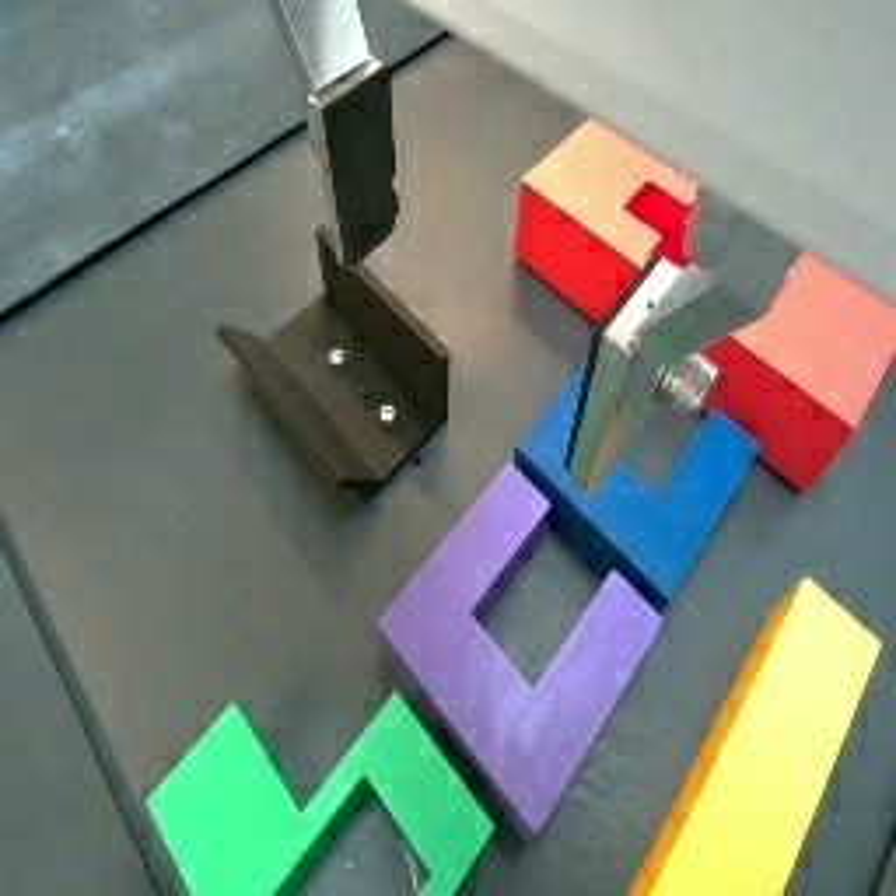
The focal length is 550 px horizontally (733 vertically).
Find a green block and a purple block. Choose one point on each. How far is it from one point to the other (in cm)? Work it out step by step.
Green block: at (229, 824), depth ~ 22.4 cm
Purple block: at (526, 743), depth ~ 24.0 cm
Difference in the image plane ~ 12.7 cm
Depth difference = 24.0 - 22.4 = 1.6 cm
Distance = sqrt(difference in the image plane**2 + depth difference**2) = sqrt(12.7**2 + 1.6**2) = 12.8 cm
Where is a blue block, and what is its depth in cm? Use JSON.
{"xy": [656, 540], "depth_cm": 28.3}
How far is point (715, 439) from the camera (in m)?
0.311
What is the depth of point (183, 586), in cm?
30.3
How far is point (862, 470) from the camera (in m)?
0.339
